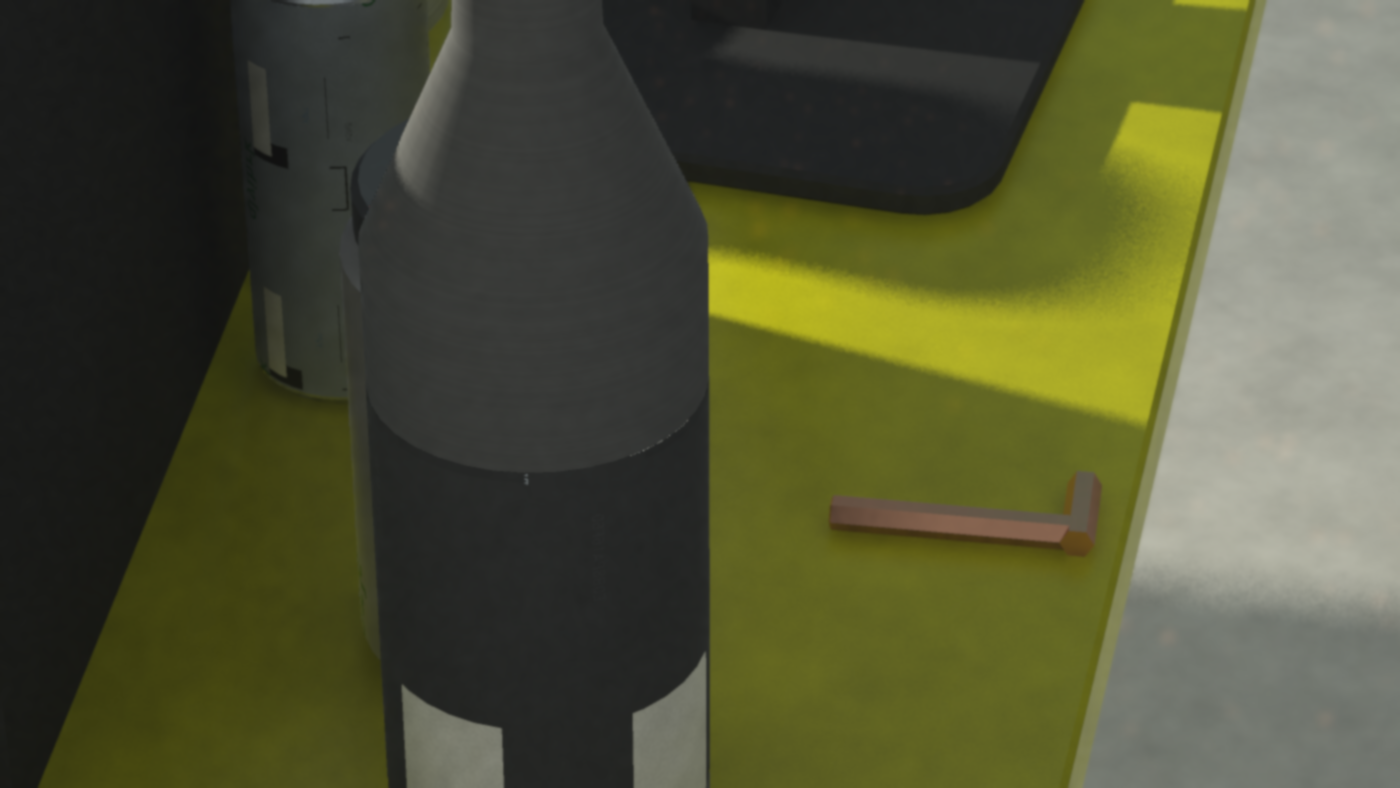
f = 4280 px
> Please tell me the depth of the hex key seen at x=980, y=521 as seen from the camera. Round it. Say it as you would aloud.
one hundred fifteen centimetres
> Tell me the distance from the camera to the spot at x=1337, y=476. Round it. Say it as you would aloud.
two hundred fifty-eight centimetres
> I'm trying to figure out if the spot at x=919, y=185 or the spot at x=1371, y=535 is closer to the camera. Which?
the spot at x=919, y=185
